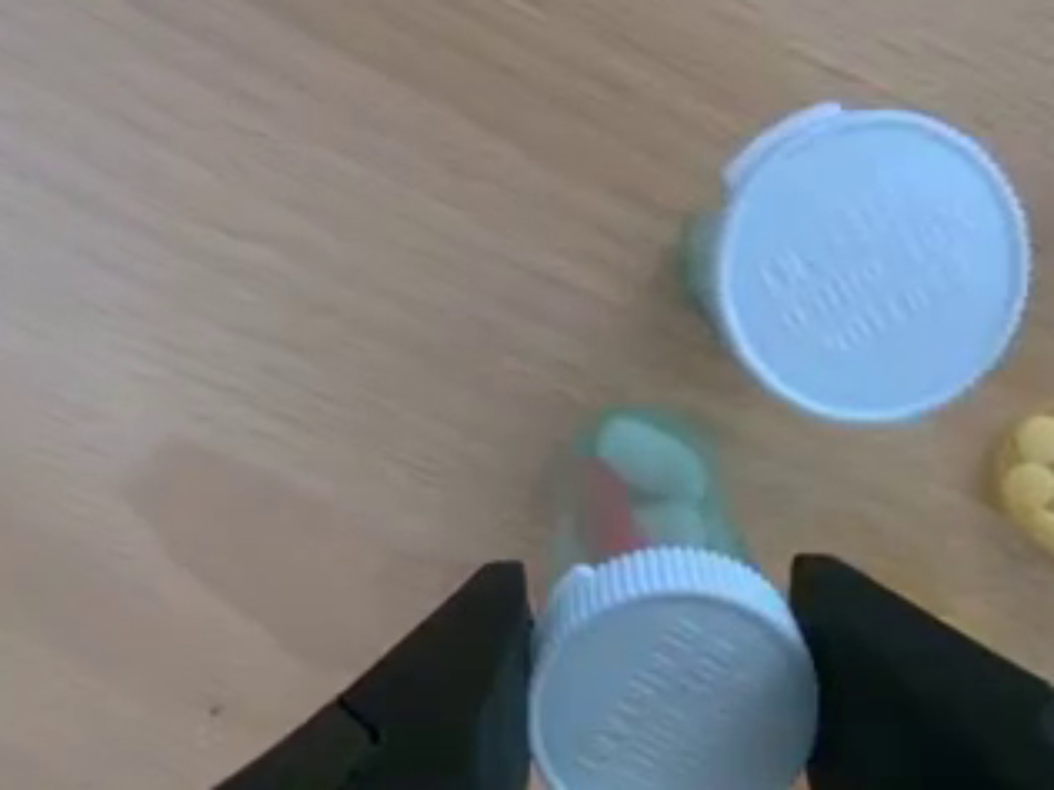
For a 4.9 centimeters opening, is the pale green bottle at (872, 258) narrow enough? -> yep
